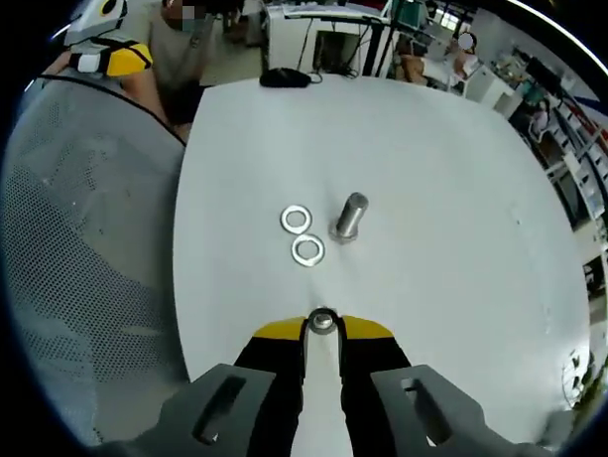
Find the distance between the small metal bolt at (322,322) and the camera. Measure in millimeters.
122 millimeters
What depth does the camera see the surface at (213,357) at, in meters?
0.170 meters
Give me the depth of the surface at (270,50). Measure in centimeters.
145.2 centimeters
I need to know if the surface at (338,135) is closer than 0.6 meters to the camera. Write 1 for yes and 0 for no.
1
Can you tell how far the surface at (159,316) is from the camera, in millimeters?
187 millimeters
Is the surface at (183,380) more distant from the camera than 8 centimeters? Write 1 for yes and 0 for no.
1
